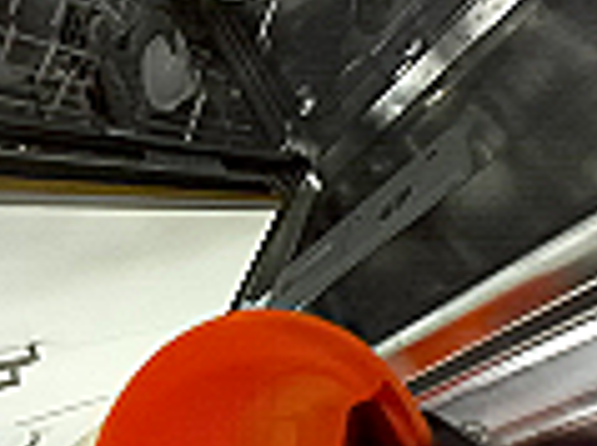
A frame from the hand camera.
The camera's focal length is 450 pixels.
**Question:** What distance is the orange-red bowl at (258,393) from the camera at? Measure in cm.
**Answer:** 14.7

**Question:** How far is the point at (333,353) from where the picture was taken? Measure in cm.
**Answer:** 12.4

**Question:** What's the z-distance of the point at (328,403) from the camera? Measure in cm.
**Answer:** 14.2

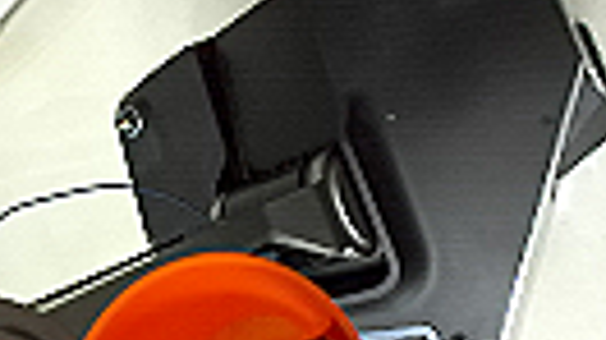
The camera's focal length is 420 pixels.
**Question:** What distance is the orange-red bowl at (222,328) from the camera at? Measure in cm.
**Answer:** 17.1

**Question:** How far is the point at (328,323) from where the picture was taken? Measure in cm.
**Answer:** 14.5

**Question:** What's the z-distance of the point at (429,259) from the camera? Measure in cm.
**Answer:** 45.5

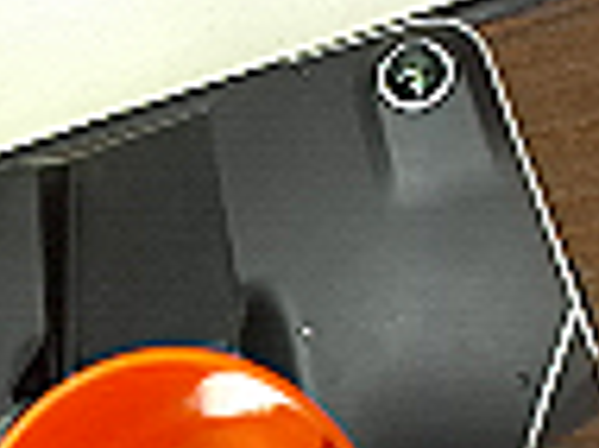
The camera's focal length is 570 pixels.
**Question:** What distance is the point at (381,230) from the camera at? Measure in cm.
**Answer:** 43.7

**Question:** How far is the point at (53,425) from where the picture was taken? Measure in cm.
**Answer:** 12.0

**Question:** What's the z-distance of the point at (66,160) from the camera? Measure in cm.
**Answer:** 60.3

